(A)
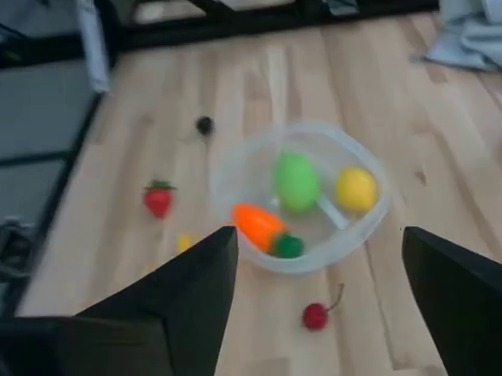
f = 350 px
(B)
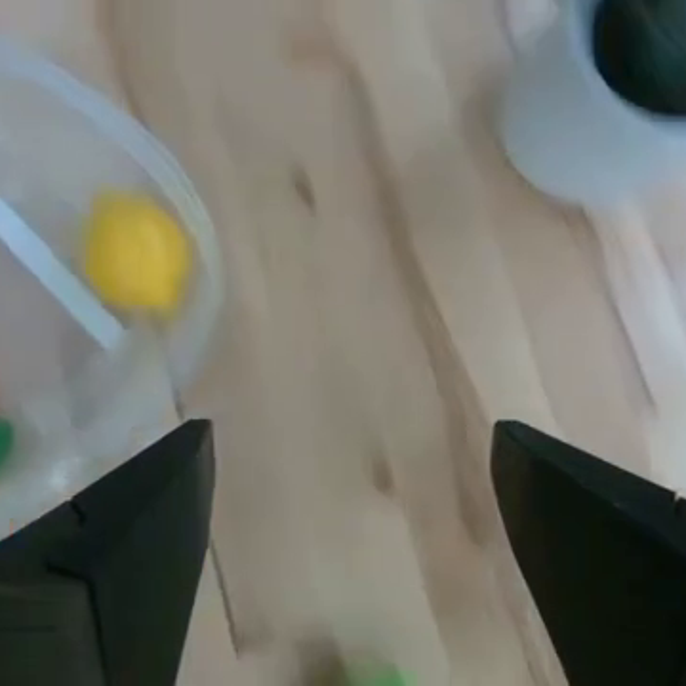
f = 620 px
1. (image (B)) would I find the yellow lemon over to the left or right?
left
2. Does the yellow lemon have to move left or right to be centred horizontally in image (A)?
left
